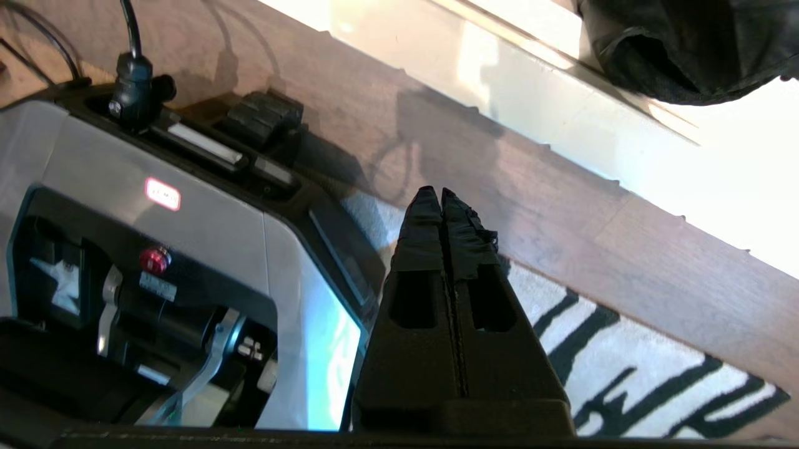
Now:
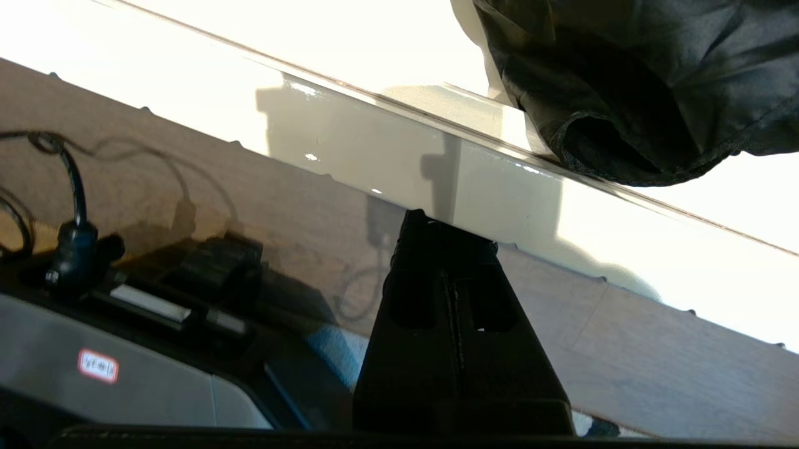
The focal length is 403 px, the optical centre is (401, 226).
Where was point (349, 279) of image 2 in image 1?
[386, 149]
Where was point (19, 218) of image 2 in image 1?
[66, 54]
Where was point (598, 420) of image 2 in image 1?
[602, 306]
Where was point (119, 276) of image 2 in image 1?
[173, 116]
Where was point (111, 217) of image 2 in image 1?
[155, 63]
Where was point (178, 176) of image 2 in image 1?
[220, 24]
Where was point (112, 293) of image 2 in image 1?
[170, 129]
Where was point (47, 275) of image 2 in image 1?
[110, 105]
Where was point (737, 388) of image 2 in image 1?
[742, 295]
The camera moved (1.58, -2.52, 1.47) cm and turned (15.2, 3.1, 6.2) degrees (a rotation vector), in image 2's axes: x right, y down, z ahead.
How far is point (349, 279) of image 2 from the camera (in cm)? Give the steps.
In image 1: (386, 149)
Lens distortion: small
Corrected for the turn = (386, 149) rotated by (-15.2, -3.1, -6.2) degrees = (362, 260)
Disparity in y = 260 - 279 = -19 px
Pixels from centre = 260 - 226 = 34 px
Depth = (focal length · move down - pixels from centre · move ahead) / disparity = (403 · (-2.52) - 34 · 1.47) / (-19) = (-1015.56 - 49.98) / (-19) = -1065.54 / (-19) = 56.1 cm
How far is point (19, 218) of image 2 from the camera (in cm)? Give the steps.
In image 1: (66, 54)
Lens distortion: small
Corrected for the turn = (66, 54) rotated by (-15.2, -3.1, -6.2) degrees = (40, 201)
Disparity in x = 40 - 19 = 21 px
Pixels from centre = 40 - 401 = -361 px
Depth = (focal length · move right - pixels from centre · move ahead) / disparity = (403 · 1.58 - (-361) · 1.47) / 21 = (636.74 - (-530.67)) / 21 = 1167.41 / 21 = 55.6 cm
